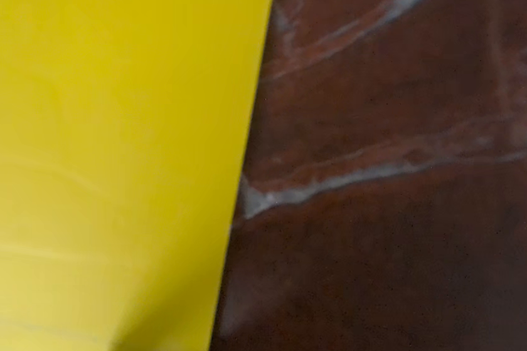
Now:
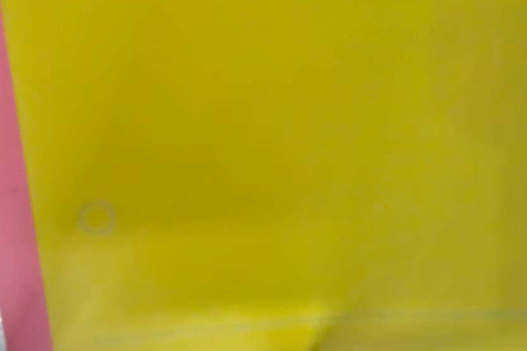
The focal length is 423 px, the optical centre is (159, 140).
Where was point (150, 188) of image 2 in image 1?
out of view
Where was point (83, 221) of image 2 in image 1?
out of view
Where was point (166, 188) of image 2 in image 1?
out of view
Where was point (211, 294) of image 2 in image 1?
out of view
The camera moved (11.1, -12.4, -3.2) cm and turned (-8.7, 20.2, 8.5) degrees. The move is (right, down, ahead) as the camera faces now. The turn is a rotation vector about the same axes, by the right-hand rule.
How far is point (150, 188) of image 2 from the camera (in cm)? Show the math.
In image 1: out of view, so can't triangulate
Depth ≈ 7.5 cm
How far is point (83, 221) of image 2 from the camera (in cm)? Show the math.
In image 1: out of view, so can't triangulate
Depth ≈ 7.7 cm
